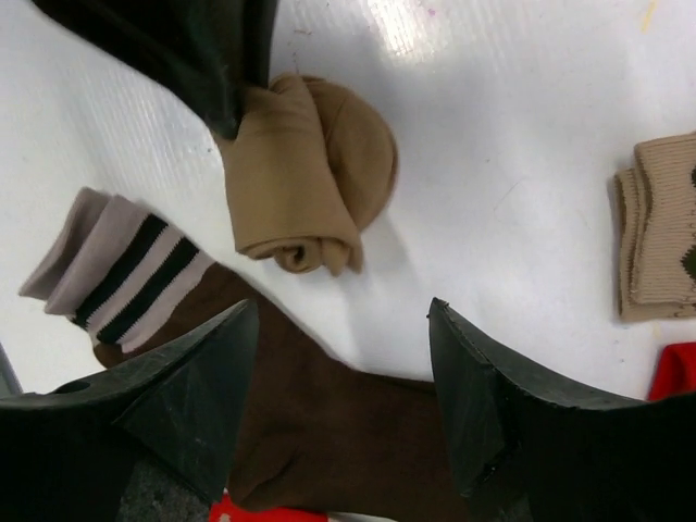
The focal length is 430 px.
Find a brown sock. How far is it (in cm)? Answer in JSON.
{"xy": [310, 162], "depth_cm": 16.4}
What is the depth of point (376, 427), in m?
0.220
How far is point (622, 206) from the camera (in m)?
0.195
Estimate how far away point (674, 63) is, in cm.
19.0
